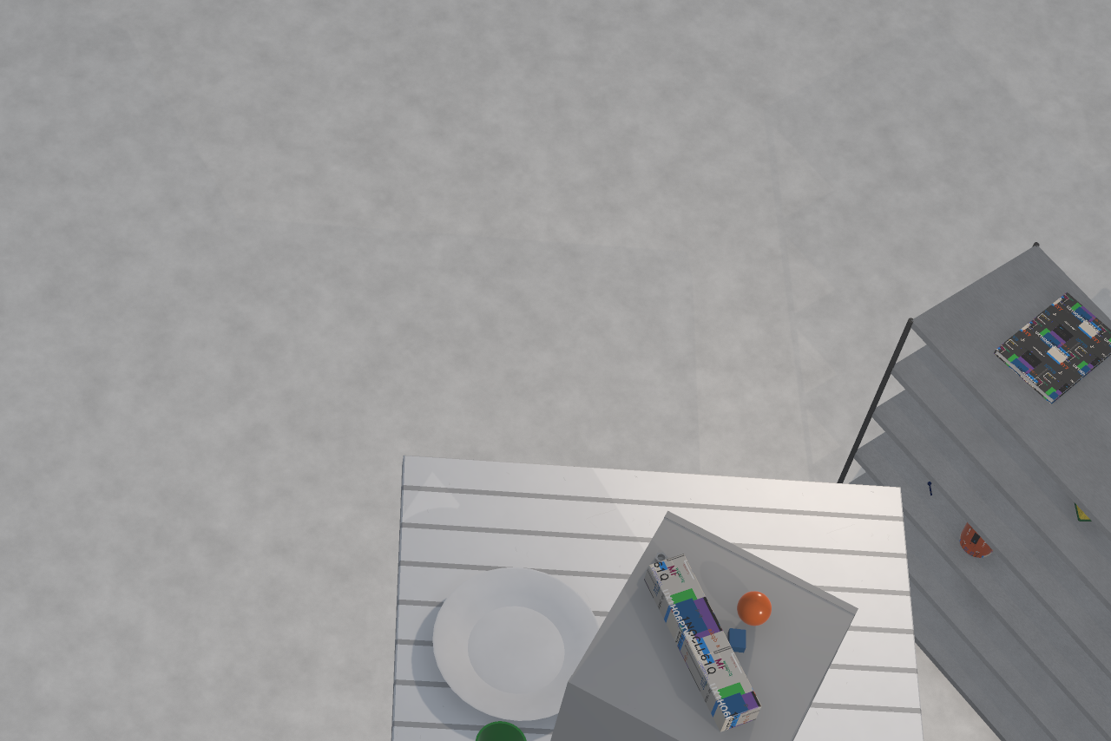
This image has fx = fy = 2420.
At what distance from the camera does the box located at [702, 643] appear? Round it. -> approx. 273cm
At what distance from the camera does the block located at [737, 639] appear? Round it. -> approx. 276cm
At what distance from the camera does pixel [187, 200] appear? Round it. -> approx. 457cm
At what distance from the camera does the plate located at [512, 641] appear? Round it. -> approx. 324cm
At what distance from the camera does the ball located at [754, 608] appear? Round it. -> approx. 276cm
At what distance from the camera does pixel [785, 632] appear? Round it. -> approx. 279cm
